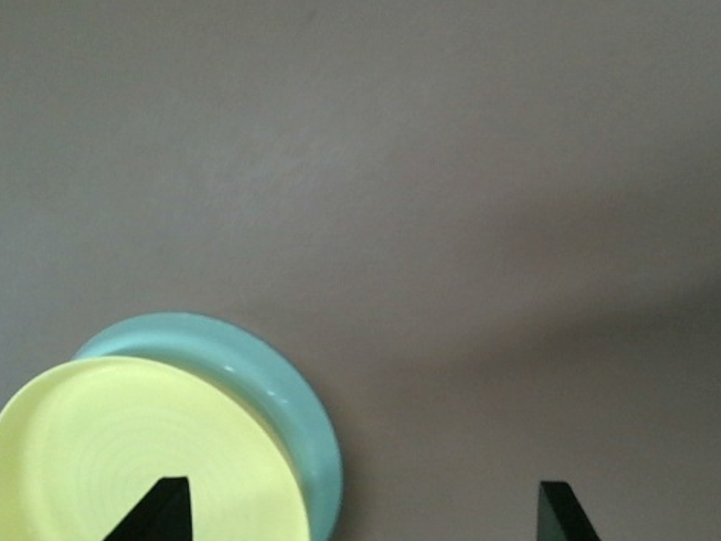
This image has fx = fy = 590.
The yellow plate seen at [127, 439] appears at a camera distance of 31.9cm.
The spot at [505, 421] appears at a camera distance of 30.5cm.
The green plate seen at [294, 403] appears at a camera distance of 31.1cm.
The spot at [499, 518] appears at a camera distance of 31.5cm.
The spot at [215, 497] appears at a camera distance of 31.3cm.
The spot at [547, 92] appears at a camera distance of 27.2cm.
